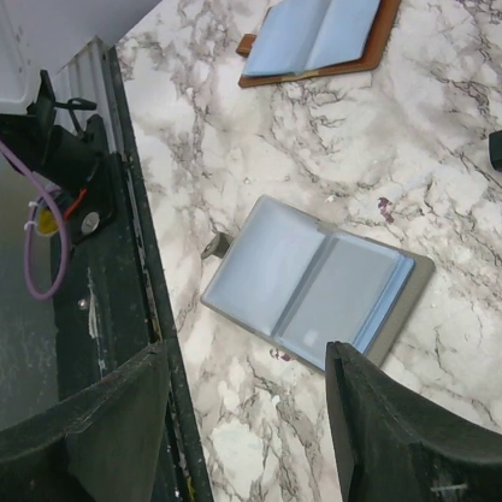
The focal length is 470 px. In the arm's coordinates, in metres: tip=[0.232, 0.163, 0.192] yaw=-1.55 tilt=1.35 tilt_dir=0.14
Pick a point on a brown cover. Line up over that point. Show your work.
Brown cover: at (382, 21)
Where the gripper would land: (406, 432)
Offset right in the picture ≈ 0.034 m (measured in the arm's xy plane; from this camera angle, the point appears left of the landing spot)
Offset up in the picture ≈ 0.346 m
Picture right, in the arm's axes = (cos(yaw), sin(yaw)) = (cos(-1.55), sin(-1.55)) = (0.021, -1.000)
Picture up, in the arm's axes = (-sin(yaw), cos(yaw)) = (1.000, 0.021)
Move = offset right · picture right + offset up · picture up = 0.034 · (0.021, -1.000) + 0.346 · (1.000, 0.021) = (0.347, -0.027) m
Target = tip + move = (0.232, 0.163) + (0.347, -0.027) = (0.579, 0.136) m
Distance to move = √(0.347² + (-0.027)²) = 0.348 m
Lined up already (within 0.02 m)? 0.348 ≥ 0.02, so no
